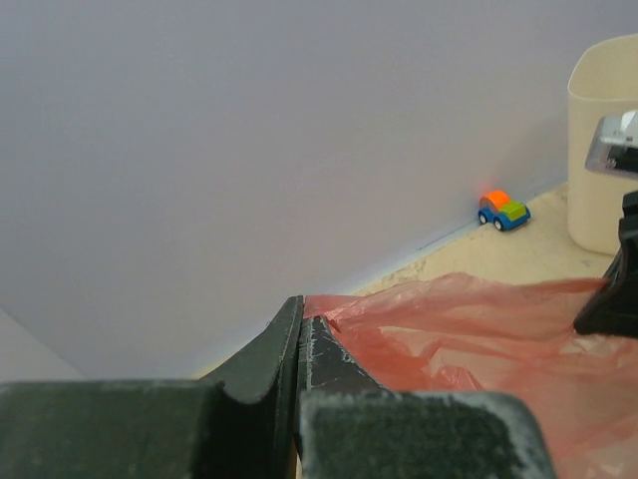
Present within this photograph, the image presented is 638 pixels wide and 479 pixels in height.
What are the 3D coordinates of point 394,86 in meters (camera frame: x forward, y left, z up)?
(0.597, -0.106, 0.241)

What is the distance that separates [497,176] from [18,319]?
85.7 cm

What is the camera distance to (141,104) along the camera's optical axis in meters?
0.501

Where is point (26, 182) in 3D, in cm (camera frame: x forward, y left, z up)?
(50.2, 39.1, 7.9)

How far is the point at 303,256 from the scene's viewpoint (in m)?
0.700

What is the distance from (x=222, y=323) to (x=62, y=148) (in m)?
0.380

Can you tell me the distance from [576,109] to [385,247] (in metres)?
0.376

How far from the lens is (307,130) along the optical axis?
588mm

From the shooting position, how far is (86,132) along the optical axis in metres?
0.497

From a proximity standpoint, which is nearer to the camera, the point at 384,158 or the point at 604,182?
the point at 604,182

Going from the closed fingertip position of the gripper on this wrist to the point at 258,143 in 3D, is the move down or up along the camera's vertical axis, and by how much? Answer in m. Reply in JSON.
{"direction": "up", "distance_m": 0.171}

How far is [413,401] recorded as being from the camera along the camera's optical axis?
1.32 inches

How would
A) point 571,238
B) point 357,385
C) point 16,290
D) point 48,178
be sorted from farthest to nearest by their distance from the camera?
1. point 571,238
2. point 16,290
3. point 48,178
4. point 357,385

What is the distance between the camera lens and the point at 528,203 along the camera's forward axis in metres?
0.754

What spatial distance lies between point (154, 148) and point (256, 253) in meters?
0.233

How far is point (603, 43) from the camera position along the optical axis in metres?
0.570

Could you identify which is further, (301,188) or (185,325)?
(185,325)

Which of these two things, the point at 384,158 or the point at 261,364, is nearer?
the point at 261,364

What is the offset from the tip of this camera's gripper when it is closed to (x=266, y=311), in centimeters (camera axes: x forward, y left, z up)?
(58.5, 10.3, -10.6)

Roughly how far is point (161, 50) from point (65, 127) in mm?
157

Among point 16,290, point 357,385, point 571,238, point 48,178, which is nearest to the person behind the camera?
point 357,385

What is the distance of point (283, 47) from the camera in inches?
20.55

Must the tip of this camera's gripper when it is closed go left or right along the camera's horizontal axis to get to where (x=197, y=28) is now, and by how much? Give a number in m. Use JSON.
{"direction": "left", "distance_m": 0.151}

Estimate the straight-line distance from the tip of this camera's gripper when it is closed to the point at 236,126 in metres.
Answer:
0.462

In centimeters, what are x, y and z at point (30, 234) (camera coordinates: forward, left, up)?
(53.3, 41.0, 1.2)

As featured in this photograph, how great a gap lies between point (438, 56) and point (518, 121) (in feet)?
0.717

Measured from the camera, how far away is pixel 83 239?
0.560 metres
